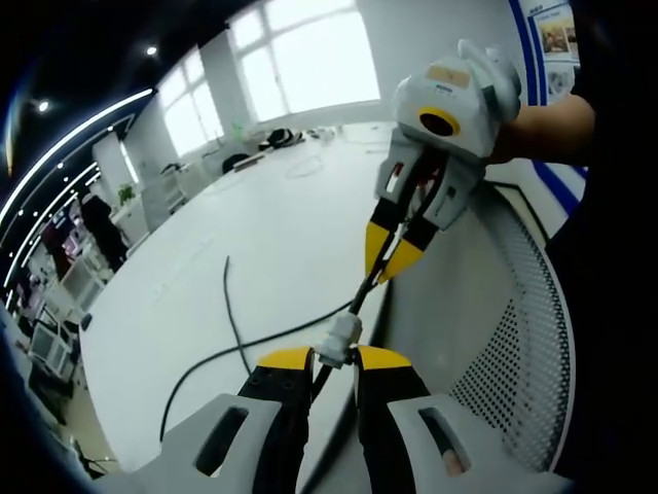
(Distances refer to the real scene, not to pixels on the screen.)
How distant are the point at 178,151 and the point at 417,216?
4.58m

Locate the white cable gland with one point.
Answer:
[339,338]

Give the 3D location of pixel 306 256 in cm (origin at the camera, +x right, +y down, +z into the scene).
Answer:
(-5.5, 1.8, 47.6)

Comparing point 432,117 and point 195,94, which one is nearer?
point 432,117

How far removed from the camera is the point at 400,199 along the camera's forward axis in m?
0.17

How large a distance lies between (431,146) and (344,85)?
2.33 metres

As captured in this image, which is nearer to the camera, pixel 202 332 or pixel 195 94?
pixel 202 332

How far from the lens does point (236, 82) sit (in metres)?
2.02

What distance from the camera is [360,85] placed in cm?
177.8

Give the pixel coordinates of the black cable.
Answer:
(240, 346)

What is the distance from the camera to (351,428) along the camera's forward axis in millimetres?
207

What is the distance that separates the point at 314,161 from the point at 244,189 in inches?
14.21

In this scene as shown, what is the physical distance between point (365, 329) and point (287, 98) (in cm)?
263.6

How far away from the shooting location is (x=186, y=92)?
222.3 centimetres

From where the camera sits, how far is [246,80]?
1995mm

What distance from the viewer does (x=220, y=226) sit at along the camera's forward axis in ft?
2.26

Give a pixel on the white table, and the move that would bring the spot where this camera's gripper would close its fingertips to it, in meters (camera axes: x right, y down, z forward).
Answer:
(257, 236), offset (-0.212, -0.093, 0.470)

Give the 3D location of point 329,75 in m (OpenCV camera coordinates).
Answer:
(-0.027, -1.826, 1.776)

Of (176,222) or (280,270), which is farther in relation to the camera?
(176,222)

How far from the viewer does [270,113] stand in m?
2.25
